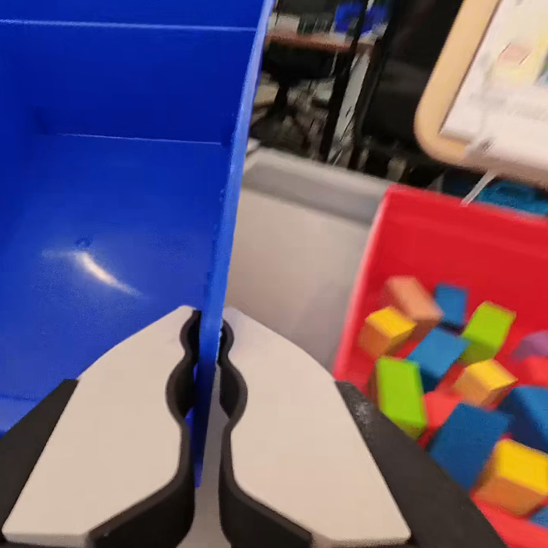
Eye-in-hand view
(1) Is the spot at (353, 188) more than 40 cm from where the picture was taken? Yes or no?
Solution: yes
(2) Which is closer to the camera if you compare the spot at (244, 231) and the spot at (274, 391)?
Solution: spot at (274, 391)
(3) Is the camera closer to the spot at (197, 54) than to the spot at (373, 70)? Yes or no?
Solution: yes
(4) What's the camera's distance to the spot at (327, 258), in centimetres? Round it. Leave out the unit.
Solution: 52
